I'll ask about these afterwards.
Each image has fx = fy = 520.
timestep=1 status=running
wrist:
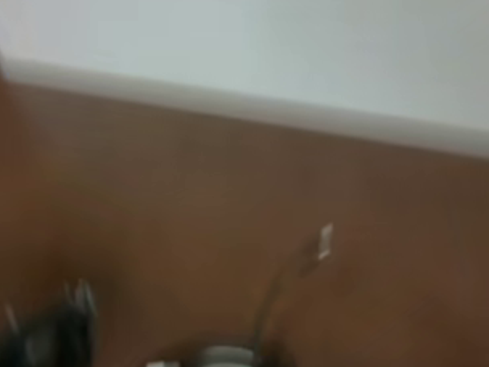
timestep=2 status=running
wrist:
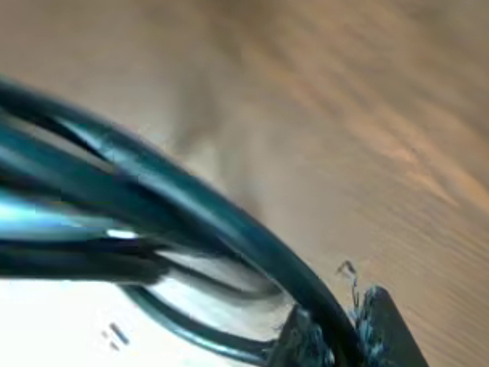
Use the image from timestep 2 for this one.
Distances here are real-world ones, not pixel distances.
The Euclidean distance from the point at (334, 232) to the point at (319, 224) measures 1.1 centimeters.
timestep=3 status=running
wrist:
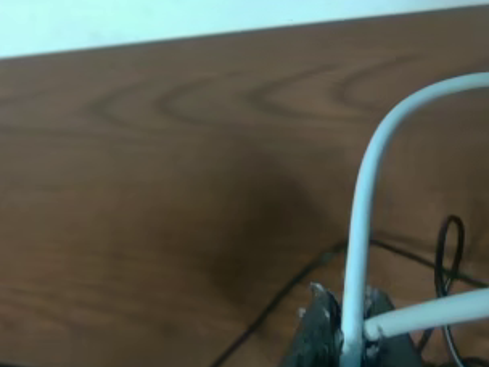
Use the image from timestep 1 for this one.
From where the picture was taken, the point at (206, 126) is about 82.2 centimeters away.
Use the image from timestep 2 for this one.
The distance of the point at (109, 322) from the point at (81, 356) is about 2.8 centimeters.
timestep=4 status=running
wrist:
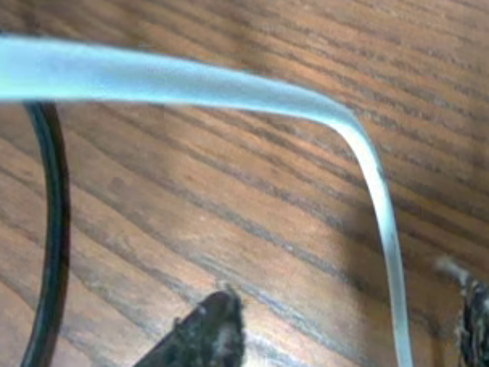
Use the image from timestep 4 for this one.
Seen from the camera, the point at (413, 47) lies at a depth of 15.2 centimeters.
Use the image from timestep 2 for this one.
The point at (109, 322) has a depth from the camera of 36.2 centimeters.
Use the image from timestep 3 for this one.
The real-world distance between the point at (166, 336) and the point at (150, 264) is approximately 7.1 centimeters.
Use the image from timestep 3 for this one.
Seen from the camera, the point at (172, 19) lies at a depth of 62.8 centimeters.
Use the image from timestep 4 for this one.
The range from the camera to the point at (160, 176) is 16.7 centimeters.
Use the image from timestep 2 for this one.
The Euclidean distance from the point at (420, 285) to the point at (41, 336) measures 24.8 centimeters.
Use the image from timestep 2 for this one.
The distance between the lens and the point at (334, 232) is 34.9 centimeters.
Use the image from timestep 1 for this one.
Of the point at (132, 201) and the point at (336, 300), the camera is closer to the point at (336, 300).
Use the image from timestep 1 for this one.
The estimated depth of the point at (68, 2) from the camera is 91.0 centimeters.
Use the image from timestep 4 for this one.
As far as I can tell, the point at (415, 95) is 15.0 centimeters from the camera.
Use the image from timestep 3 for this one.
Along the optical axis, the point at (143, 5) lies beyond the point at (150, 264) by 11.6 centimeters.
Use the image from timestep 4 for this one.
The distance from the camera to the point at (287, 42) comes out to 16.4 centimeters.
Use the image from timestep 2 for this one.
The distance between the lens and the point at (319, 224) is 35.0 centimeters.
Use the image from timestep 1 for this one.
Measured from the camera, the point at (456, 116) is 65.7 centimeters away.
